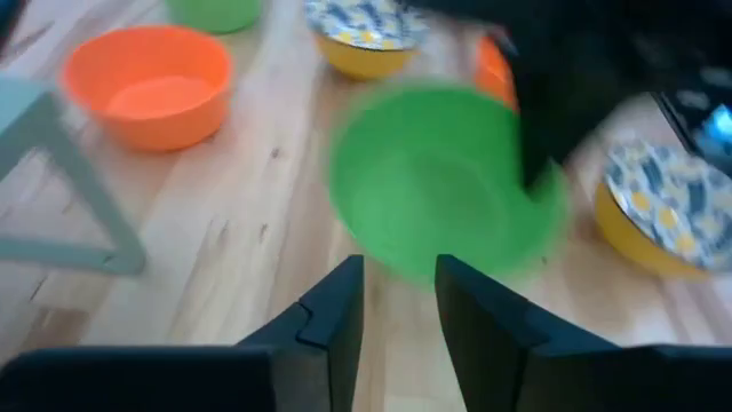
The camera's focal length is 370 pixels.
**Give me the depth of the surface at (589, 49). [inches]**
5.6 inches

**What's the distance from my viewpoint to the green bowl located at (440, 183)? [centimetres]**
21.9 centimetres

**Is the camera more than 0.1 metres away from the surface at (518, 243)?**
Yes

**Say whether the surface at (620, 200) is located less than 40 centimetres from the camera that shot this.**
Yes

